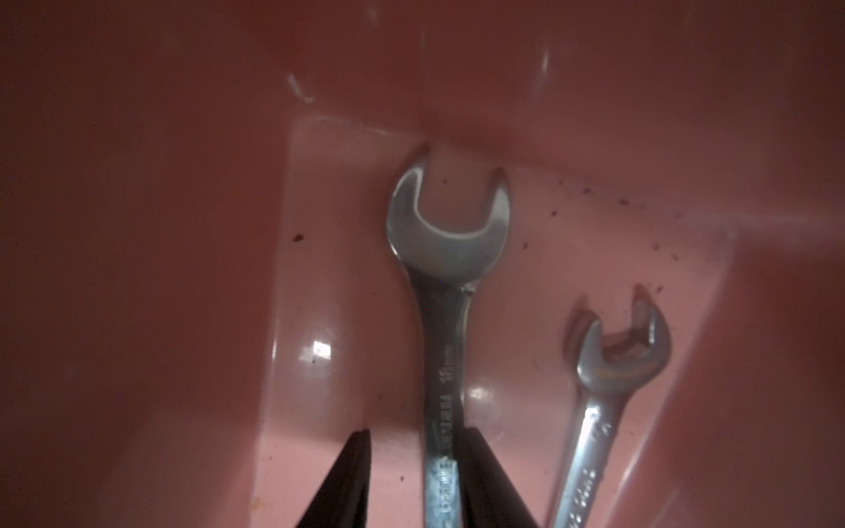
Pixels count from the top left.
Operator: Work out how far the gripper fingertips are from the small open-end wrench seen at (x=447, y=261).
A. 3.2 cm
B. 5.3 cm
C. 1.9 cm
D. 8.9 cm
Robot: B.
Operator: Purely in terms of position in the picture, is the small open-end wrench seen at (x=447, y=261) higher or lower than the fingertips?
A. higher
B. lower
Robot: A.
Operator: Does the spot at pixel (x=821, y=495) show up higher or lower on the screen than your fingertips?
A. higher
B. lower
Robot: B.
